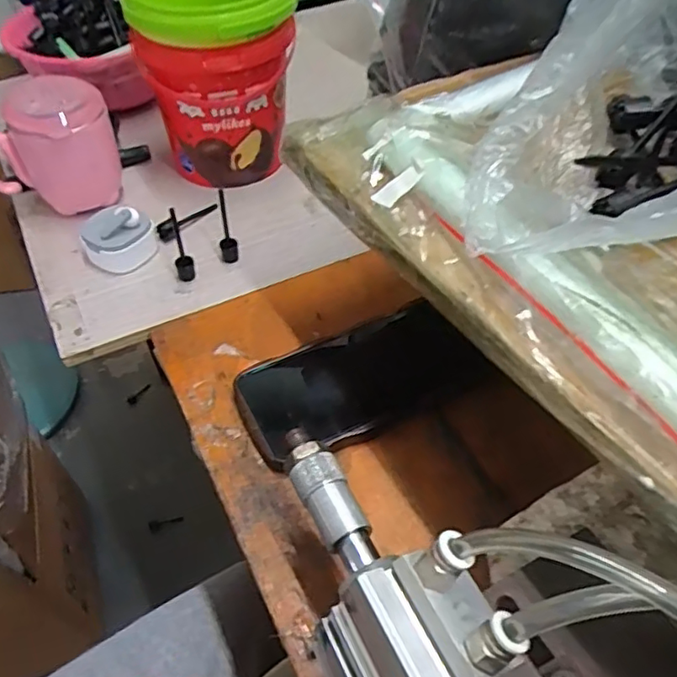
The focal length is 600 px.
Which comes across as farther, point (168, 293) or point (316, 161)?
point (168, 293)

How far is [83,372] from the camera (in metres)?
1.303

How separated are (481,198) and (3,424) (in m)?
0.691

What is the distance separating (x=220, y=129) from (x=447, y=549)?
41.7 centimetres

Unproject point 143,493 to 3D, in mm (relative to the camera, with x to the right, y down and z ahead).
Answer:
(-377, 298, 1116)

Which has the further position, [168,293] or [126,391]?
[126,391]

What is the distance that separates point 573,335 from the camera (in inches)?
8.88

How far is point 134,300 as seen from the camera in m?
0.455

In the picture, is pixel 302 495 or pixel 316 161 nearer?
pixel 302 495

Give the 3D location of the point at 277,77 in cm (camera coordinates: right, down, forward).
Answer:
(-5.1, -21.3, 50.1)

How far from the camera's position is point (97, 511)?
3.551 ft

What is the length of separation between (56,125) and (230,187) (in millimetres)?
155

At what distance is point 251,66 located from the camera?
0.481m

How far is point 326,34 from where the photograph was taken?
0.841 m

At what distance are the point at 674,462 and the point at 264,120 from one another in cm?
43.3

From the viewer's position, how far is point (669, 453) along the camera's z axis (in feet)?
0.647

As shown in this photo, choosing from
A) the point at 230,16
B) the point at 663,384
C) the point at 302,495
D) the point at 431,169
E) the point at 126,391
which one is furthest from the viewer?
the point at 126,391

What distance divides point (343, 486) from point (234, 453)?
116 millimetres

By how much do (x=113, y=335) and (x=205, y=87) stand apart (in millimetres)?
210

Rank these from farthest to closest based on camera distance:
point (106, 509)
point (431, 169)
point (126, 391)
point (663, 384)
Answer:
point (126, 391) > point (106, 509) > point (431, 169) > point (663, 384)

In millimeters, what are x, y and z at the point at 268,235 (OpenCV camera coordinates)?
(-61, -88, 517)

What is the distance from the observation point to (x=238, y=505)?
338 mm

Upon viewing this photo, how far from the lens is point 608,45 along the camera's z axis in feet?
0.677
